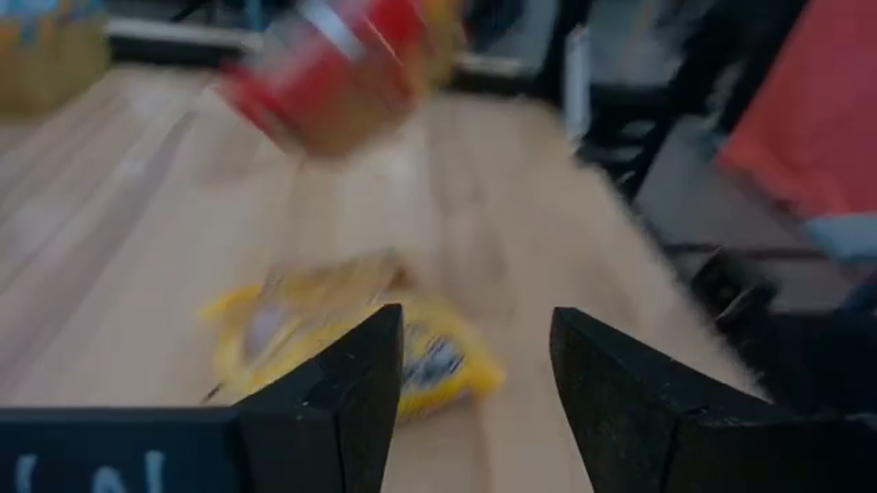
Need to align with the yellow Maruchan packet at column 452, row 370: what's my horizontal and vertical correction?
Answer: 0.2 inches left, 3.8 inches down.
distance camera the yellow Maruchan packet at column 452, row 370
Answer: About 10.1 inches.
